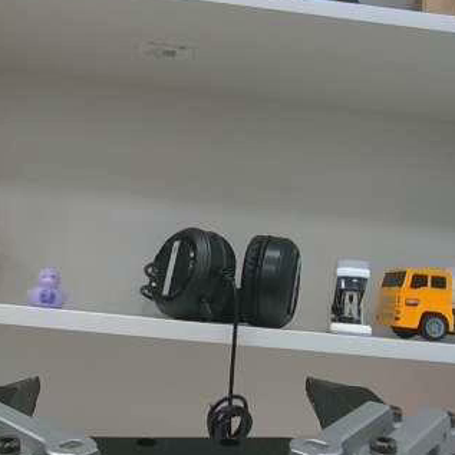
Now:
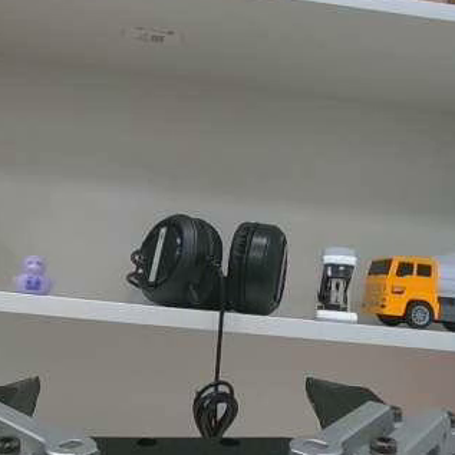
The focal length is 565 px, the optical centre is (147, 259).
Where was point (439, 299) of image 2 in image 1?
[454, 311]
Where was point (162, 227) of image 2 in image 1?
[176, 240]
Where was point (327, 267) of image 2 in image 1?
[341, 280]
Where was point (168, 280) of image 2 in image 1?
[182, 293]
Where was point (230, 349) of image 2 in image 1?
[244, 363]
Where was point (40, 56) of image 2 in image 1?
[54, 72]
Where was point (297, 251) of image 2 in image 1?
[310, 264]
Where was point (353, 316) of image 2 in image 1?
[367, 329]
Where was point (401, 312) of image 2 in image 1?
[415, 324]
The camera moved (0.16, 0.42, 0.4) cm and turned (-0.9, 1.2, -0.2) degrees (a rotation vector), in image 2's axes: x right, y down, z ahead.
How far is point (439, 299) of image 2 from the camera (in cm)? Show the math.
Same point in image 1: (454, 311)
Lens distortion: small
Corrected for the turn = (454, 311) rotated by (0.9, -1.2, 0.2) degrees = (438, 303)
Disparity in y = 303 - 299 = 4 px, too small to triangulate
Depth ≈ 67.7 cm
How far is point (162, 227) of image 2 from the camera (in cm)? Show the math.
Same point in image 1: (176, 240)
Lens distortion: small
Corrected for the turn = (176, 240) rotated by (0.9, -1.2, 0.2) degrees = (164, 231)
Disparity in y = 231 - 227 = 4 px, too small to triangulate
Depth ≈ 60.4 cm
